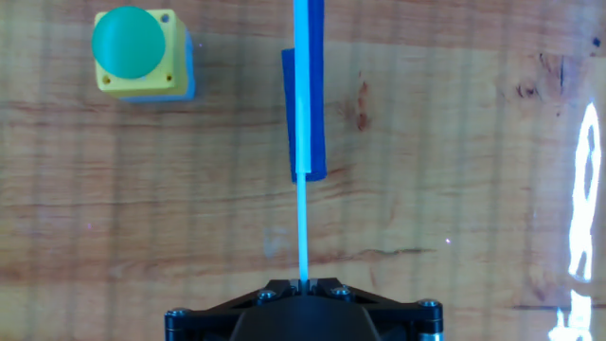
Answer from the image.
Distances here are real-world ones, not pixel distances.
- Judging from the image, how far is the spot at (396, 142) from the spot at (193, 241)? Answer in a sentence.
- The spot at (193, 241) lies at a distance from the spot at (396, 142) of about 9in.
- how far apart the spot at (112, 274) and the spot at (372, 126)
Answer in a sentence.
- The straight-line distance between the spot at (112, 274) and the spot at (372, 126) is 12in.
- In this picture, how far from the camera is the spot at (372, 126)? Answer in a sentence.
- Seen from the camera, the spot at (372, 126) lies at a depth of 18in.
- Has the spot at (193, 241) got more than 9in of space between it and the camera?
- yes
- i need the depth for the spot at (396, 142)
Answer in a sentence.
- Relative to the camera, the spot at (396, 142) sits at a depth of 18in.
- What's the range from the camera to the spot at (74, 237)? Answer in a sentence.
- The distance between the lens and the spot at (74, 237) is 17in.
- Could you estimate how far the spot at (112, 274) is from the camera? Answer in a sentence.
- In this image, the depth of the spot at (112, 274) is roughly 18in.
- Looking at this photo, what's the depth of the spot at (279, 63)? Answer in a sentence.
- Relative to the camera, the spot at (279, 63) sits at a depth of 18in.
